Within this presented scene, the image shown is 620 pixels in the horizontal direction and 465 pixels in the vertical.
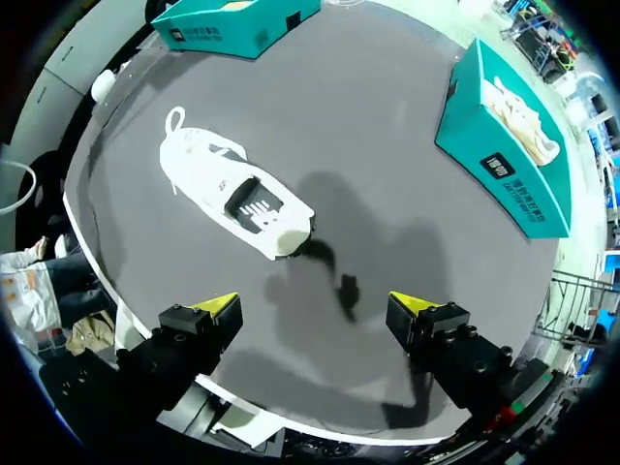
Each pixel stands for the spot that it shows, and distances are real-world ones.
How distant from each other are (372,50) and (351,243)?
16.51 inches

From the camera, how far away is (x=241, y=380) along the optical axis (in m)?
0.281

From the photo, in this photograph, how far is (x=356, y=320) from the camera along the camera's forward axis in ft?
0.945

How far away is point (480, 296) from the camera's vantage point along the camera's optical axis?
0.943 feet

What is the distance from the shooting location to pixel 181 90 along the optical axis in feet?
1.045

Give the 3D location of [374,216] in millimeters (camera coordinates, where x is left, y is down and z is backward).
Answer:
(-89, -10, -298)

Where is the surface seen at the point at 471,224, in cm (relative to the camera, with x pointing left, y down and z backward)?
(-28.7, 0.3, -29.7)

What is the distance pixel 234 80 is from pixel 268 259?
0.351 m

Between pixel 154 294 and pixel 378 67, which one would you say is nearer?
pixel 154 294

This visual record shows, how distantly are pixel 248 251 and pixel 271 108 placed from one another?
0.791 feet

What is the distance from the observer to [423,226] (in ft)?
0.974

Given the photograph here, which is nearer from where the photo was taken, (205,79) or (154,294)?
(154,294)

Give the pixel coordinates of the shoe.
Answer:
[232,193]

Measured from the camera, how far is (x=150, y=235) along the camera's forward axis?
29.8cm

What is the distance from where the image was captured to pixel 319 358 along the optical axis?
0.284 m

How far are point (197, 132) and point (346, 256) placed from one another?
297mm

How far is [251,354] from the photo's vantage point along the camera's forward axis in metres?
0.285
